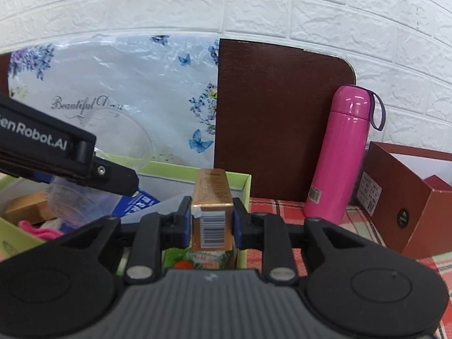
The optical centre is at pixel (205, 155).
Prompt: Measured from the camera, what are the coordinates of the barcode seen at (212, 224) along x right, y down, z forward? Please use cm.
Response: (0.1, 4.1, 11.9)

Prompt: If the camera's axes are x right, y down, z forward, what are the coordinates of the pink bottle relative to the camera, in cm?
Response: (18.5, -3.3, 28.2)

